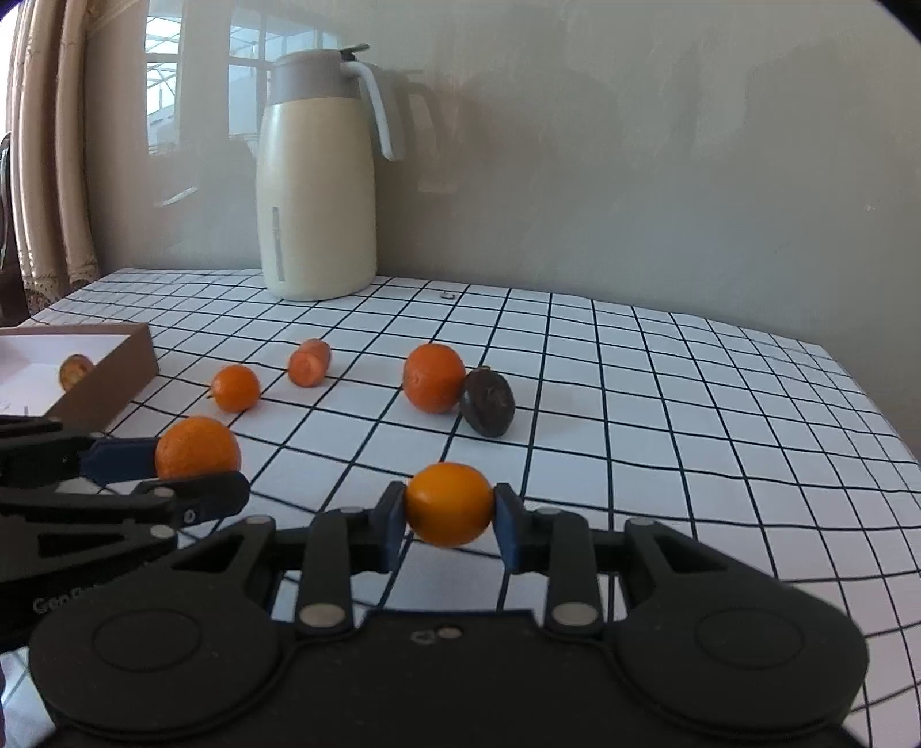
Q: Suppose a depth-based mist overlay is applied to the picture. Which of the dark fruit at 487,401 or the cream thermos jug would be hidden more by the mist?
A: the cream thermos jug
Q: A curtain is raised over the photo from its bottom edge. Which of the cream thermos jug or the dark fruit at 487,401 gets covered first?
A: the dark fruit
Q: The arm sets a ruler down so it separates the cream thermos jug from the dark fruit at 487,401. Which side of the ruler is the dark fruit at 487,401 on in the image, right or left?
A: right
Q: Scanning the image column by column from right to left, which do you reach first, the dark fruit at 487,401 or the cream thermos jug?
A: the dark fruit
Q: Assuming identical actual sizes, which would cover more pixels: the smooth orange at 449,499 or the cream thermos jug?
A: the smooth orange
